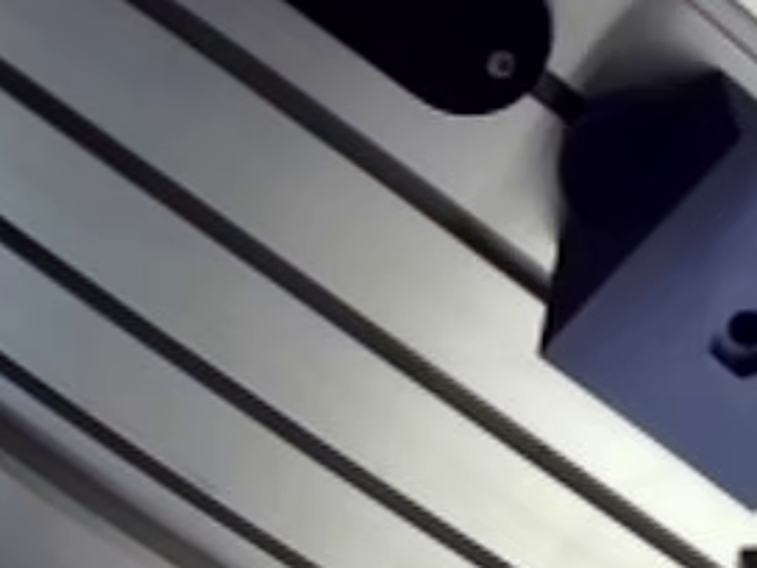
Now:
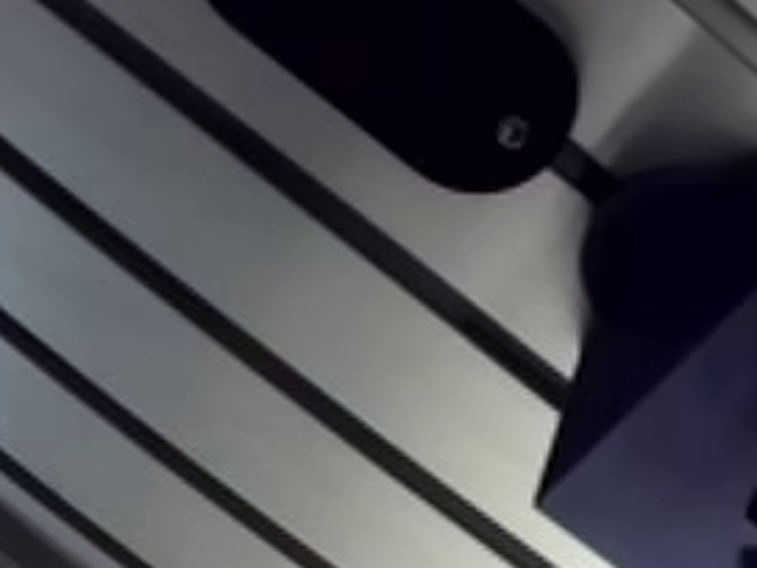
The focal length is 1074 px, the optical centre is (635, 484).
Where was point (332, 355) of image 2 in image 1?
[340, 260]
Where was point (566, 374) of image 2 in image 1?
[548, 268]
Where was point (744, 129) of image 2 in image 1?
[690, 56]
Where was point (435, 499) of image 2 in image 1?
[429, 384]
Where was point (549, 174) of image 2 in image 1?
[529, 97]
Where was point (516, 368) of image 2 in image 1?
[505, 267]
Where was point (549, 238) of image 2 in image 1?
[529, 149]
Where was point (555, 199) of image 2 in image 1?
[533, 117]
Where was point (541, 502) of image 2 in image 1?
[543, 352]
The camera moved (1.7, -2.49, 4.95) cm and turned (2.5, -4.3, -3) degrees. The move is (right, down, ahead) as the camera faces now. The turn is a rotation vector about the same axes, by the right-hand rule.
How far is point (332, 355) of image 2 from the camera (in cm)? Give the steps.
Match in image 1: (340, 260)
Lens distortion: too large to triangulate
Estimated depth ~ 27.9 cm
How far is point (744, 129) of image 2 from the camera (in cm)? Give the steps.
Match in image 1: (690, 56)
Lens distortion: too large to triangulate
Estimated depth ~ 23.7 cm
